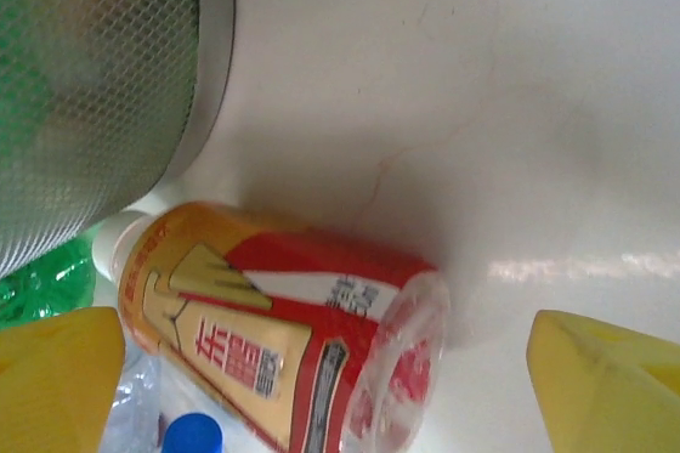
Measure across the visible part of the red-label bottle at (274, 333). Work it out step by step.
Physical span ≈ 10.5 cm
Edge pixels: (119, 289), (436, 379)
Apparent span = √((436 − 119)² + (379 − 289)²) = 330 px
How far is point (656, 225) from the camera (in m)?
0.111
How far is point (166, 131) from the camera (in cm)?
15.9
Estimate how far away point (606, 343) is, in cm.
7.6
